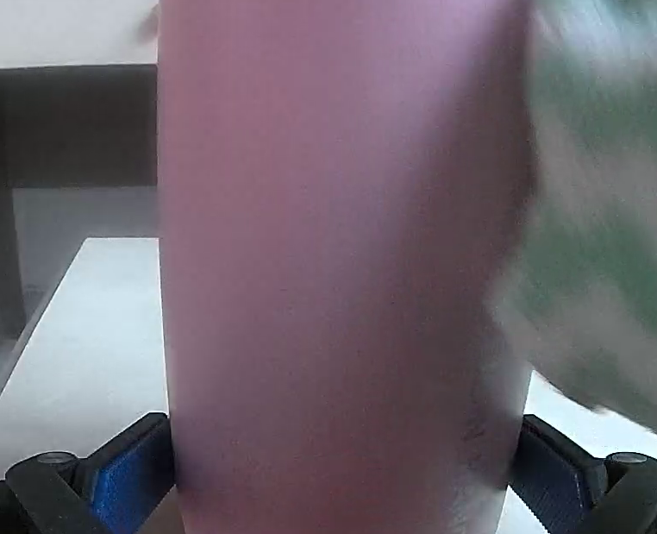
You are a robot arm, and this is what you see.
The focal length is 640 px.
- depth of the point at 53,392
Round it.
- The depth is 23 centimetres.
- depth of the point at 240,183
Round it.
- The depth is 9 centimetres.
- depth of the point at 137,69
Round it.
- The depth is 73 centimetres.
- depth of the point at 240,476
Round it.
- The depth is 11 centimetres.
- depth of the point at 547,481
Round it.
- The depth is 11 centimetres.
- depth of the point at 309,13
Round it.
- The depth is 8 centimetres.
